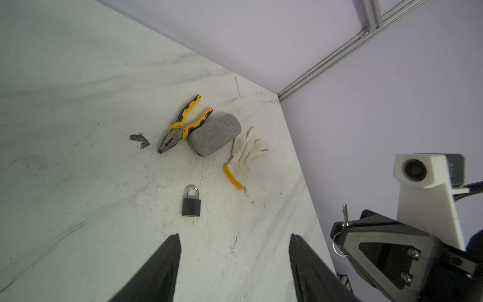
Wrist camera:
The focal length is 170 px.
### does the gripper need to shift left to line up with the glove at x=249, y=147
nope

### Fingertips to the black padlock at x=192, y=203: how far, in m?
approximately 0.23 m

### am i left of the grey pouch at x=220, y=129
nope

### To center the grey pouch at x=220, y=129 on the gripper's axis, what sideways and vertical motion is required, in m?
0.03 m to the left, 0.05 m down

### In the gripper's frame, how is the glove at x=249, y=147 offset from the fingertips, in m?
0.04 m to the right, 0.12 m down, 0.37 m forward

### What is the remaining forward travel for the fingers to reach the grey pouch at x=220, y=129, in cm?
approximately 30 cm

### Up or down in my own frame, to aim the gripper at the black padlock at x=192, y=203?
down

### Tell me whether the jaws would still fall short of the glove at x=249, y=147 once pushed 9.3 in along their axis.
yep

